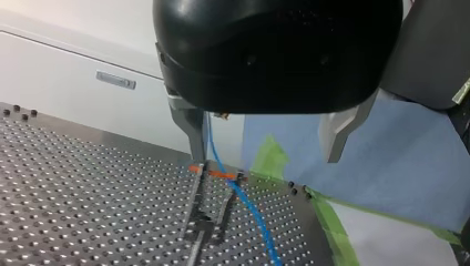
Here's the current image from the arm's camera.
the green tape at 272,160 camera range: 68.8 cm
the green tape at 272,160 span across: 6.3 cm
